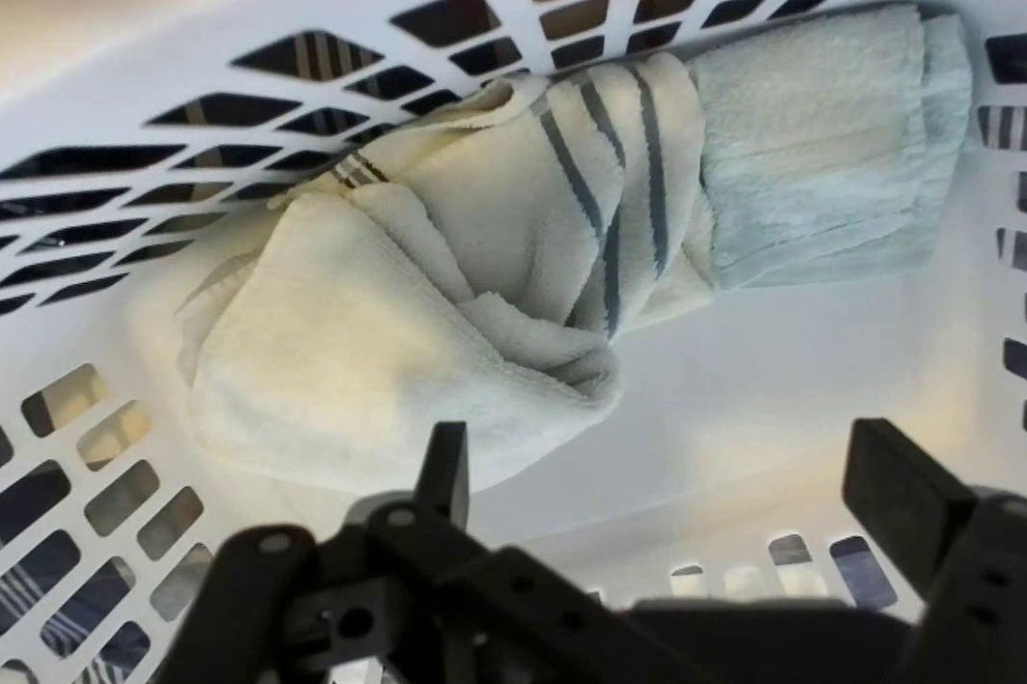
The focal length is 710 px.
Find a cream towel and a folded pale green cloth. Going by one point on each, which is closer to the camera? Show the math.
Cream towel: at (321, 349), depth: about 31.4 cm
Folded pale green cloth: at (814, 155), depth: about 34.8 cm
Comparison: 31.4 < 34.8
Answer: cream towel
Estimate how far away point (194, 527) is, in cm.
44.0
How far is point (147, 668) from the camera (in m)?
0.39
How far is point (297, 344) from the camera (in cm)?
31.9
